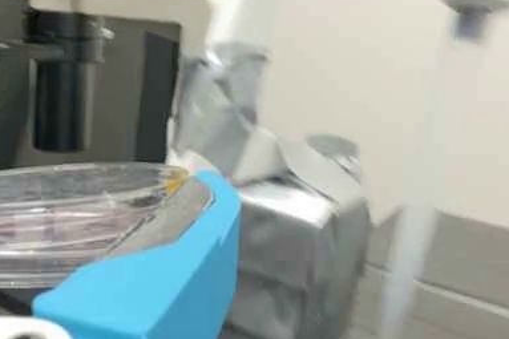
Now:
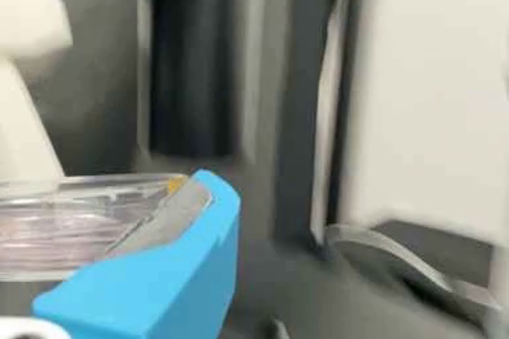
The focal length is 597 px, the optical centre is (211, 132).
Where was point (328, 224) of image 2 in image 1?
hidden
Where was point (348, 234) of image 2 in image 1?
hidden
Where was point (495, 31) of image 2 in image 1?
[291, 64]
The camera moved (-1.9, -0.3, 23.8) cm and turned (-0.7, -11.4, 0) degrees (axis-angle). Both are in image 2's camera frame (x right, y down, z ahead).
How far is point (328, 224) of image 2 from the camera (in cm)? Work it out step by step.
Match in image 1: hidden, so can't triangulate
Depth: about 100.2 cm
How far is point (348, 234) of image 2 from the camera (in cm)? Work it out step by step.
Match in image 1: hidden, so can't triangulate
Depth: about 77.5 cm
